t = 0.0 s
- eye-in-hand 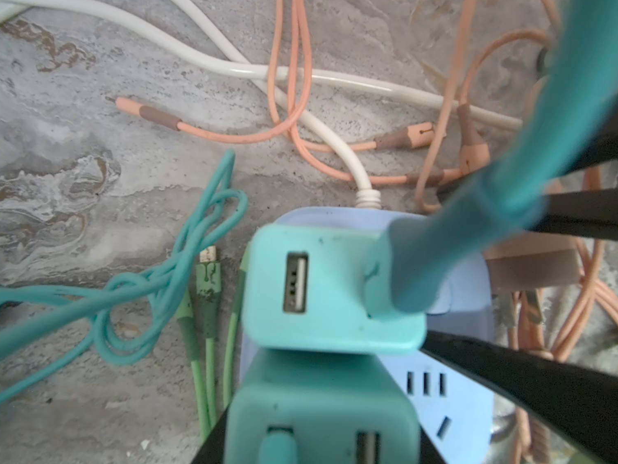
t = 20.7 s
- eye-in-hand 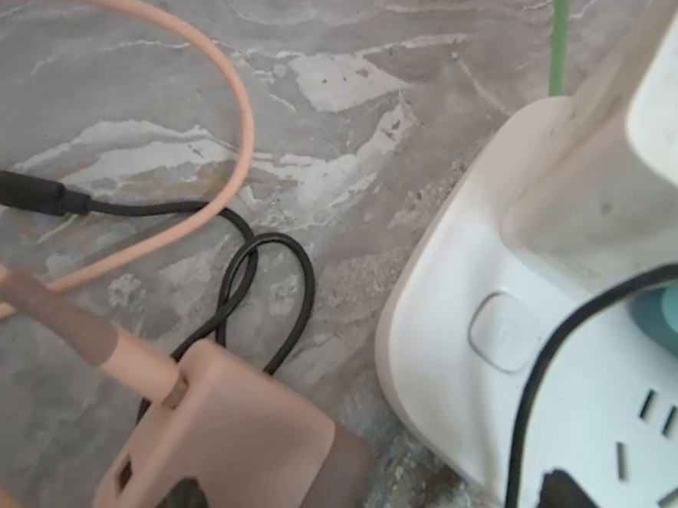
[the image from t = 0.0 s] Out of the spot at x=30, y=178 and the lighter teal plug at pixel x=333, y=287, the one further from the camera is the spot at x=30, y=178.
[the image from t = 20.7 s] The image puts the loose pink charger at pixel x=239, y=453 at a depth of 11.0 centimeters.
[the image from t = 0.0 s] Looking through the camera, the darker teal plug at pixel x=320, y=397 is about 5.6 centimeters away.
